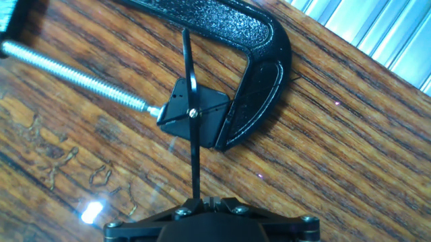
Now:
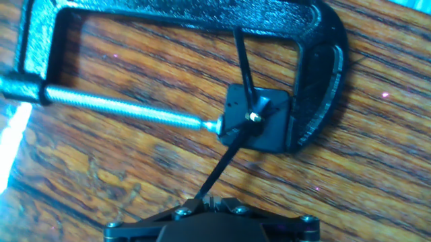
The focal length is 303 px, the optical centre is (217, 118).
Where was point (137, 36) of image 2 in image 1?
[103, 10]
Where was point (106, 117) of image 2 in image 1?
[57, 80]
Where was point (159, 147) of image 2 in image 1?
[102, 119]
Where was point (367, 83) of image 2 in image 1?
[300, 103]
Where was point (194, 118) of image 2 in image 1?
[140, 101]
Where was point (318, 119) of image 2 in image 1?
[249, 126]
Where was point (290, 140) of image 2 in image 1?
[219, 139]
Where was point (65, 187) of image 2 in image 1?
[5, 137]
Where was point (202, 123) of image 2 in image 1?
[147, 107]
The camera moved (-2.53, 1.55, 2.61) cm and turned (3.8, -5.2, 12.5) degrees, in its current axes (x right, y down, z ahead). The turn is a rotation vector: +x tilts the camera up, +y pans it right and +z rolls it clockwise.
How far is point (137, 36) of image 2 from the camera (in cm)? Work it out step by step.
Match in image 1: (103, 10)
Lens distortion: small
With the camera's turn undone = (103, 10) rotated by (-3.8, 5.2, -12.5) degrees = (118, 58)
Disparity in y = 58 - 36 = 22 px
Pixels from centre = 58 - 118 = -60 px
Depth = (focal length · move down - pixels from centre · move ahead) / disparity = (303 · 1.55 - (-60) · 2.61) / 22 = (469.65 - (-156.6)) / 22 = 626.25 / 22 = 28.5 cm
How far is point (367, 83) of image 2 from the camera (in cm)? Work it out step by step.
Match in image 1: (300, 103)
Lens distortion: small
With the camera's turn undone = (300, 103) rotated by (-3.8, 5.2, -12.5) degrees = (327, 102)
Disparity in x = 327 - 367 = -40 px
Pixels from centre = 327 - 217 = 110 px
Depth = (focal length · move right - pixels from centre · move ahead) / disparity = (303 · (-2.53) - 110 · 2.61) / (-40) = (-766.59 - 287.1) / (-40) = -1053.69 / (-40) = 26.3 cm
